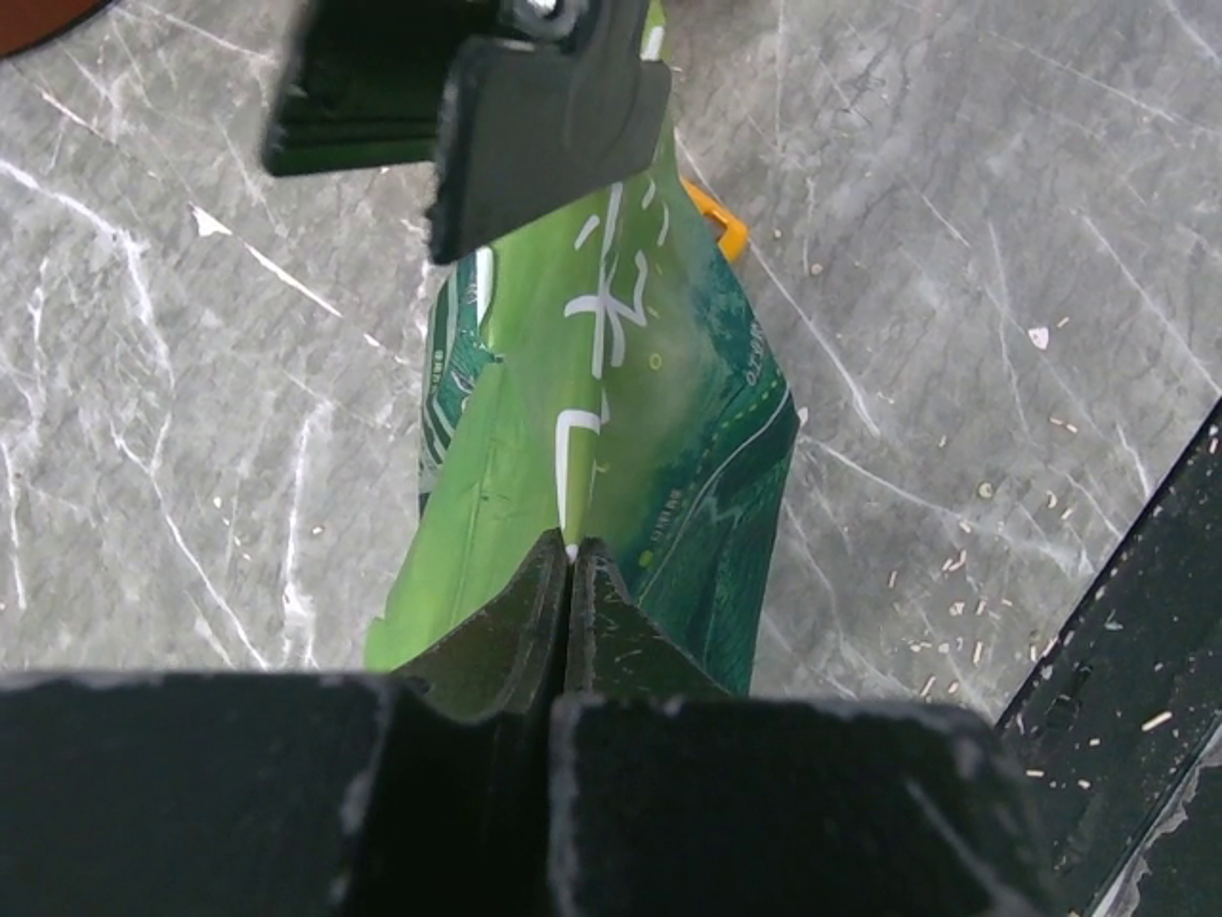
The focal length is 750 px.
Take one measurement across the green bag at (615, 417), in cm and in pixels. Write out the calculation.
Actual size ≈ 12.0 cm
Edge pixels: (426, 381), (792, 451)
Size in the image = √((792 − 426)² + (451 − 381)²) = 373 px
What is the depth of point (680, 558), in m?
0.21
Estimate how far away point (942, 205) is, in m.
0.33
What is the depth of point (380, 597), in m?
0.33
